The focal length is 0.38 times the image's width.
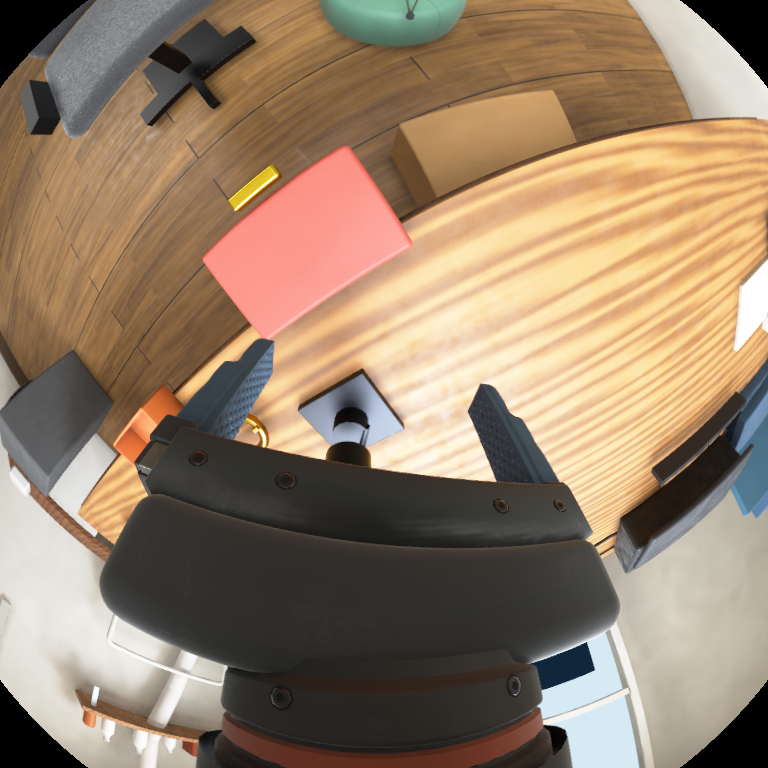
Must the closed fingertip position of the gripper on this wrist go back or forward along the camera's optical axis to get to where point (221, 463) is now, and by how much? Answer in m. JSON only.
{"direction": "back", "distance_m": 0.098}

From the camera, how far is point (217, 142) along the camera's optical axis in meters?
0.725

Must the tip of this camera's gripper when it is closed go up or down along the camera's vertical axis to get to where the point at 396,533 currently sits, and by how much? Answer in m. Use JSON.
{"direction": "down", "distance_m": 0.032}

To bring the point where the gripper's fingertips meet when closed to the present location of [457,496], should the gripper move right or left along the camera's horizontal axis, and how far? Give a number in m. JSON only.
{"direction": "right", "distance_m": 0.021}

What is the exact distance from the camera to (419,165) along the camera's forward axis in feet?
1.937

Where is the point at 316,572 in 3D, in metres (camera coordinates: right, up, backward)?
(-0.011, -0.031, -0.040)

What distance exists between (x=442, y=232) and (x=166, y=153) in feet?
4.283

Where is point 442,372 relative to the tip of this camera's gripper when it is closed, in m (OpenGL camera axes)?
(0.089, 0.014, -0.268)

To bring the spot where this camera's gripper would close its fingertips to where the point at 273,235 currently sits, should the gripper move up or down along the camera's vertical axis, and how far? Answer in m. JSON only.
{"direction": "up", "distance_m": 0.148}

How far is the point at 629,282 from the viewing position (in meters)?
0.343

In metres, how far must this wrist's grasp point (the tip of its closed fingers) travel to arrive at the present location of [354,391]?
0.263

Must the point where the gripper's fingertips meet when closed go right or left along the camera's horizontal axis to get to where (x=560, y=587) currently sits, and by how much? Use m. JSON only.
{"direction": "right", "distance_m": 0.041}

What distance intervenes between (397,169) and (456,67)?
0.540 meters

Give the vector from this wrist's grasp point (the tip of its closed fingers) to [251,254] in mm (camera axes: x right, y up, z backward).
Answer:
(-136, 133, -113)

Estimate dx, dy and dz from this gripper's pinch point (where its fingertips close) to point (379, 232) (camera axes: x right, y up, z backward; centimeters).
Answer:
(-0.1, 14.7, -11.0)

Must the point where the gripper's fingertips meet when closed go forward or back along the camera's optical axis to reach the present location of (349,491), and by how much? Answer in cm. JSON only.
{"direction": "back", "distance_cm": 9.4}

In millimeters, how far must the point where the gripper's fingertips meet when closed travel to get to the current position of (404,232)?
187

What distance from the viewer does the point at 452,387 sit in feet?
1.425

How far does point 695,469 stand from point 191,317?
87.66 inches

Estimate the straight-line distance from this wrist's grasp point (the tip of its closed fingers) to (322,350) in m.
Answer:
0.259
